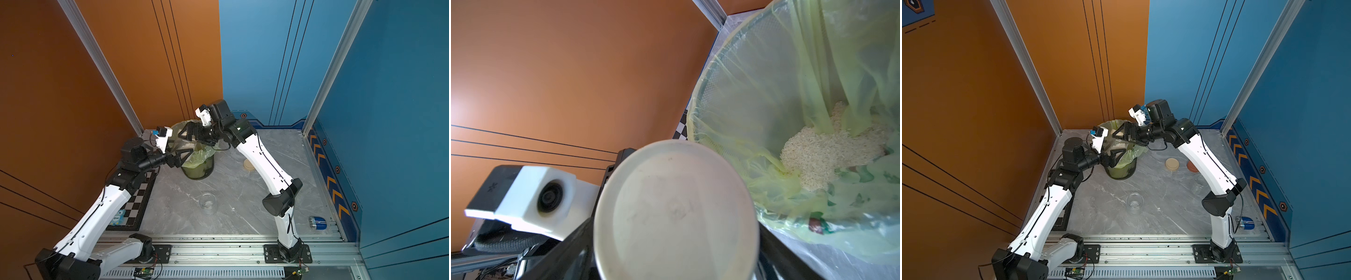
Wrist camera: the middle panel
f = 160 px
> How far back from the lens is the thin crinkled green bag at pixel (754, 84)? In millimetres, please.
~264 millimetres.
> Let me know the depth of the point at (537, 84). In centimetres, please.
~43.1 centimetres.
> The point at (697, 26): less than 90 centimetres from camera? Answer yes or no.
Yes.
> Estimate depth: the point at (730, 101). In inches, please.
~10.7 inches.
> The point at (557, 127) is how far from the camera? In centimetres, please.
~49.3 centimetres.
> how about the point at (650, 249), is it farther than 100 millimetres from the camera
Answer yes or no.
No.
